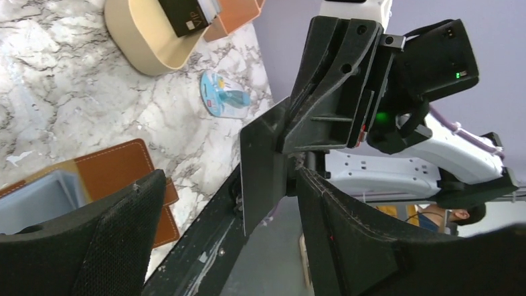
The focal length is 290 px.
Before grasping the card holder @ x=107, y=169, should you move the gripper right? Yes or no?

No.

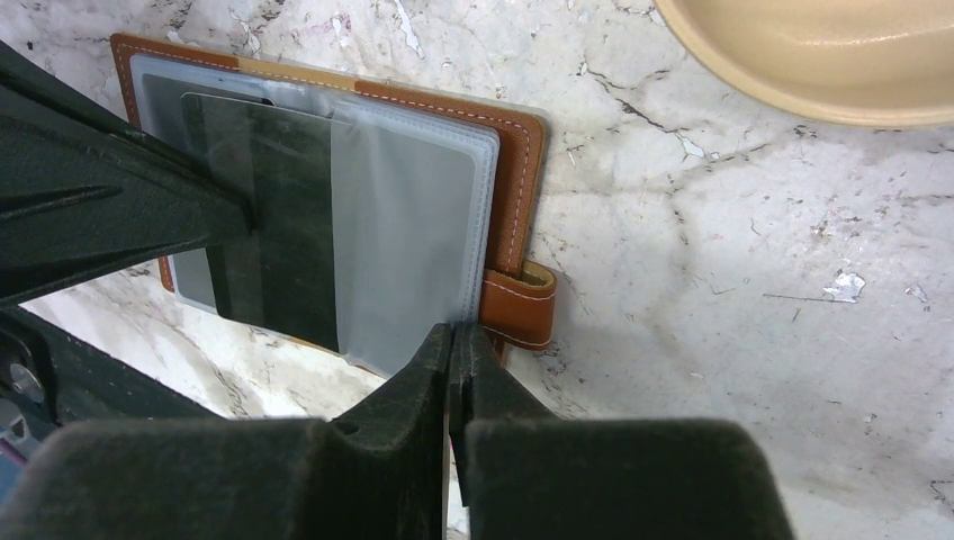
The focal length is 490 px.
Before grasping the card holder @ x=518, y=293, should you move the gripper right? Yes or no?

Yes.

